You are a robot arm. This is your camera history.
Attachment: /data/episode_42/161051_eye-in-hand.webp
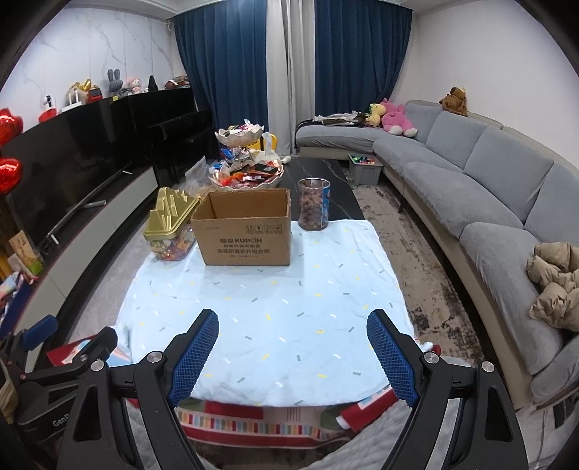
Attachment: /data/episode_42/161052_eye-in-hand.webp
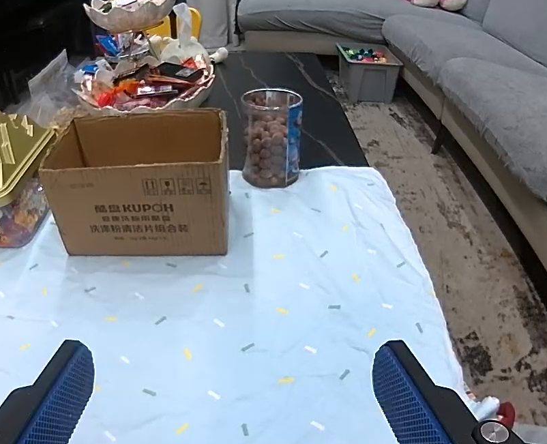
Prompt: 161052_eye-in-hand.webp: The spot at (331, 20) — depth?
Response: 192 cm

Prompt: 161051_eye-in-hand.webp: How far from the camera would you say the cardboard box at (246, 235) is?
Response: 51 cm

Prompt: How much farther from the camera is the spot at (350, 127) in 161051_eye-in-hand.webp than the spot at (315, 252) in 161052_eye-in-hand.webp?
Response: 140 cm

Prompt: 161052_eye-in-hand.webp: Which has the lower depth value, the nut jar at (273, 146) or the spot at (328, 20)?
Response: the nut jar at (273, 146)

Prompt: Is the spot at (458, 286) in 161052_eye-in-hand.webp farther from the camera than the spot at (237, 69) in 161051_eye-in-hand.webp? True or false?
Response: false

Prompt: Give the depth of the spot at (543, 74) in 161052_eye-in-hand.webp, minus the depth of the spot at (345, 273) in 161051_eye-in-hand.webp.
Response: 84 cm

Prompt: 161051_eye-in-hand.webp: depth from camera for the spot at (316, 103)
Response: 234 cm

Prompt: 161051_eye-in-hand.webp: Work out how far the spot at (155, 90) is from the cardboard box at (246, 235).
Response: 227 cm

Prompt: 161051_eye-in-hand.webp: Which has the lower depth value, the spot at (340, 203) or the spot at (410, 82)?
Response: the spot at (340, 203)

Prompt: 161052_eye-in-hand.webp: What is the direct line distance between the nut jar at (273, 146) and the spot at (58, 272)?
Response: 37 cm

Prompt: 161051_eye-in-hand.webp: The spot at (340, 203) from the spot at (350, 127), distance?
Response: 161 cm

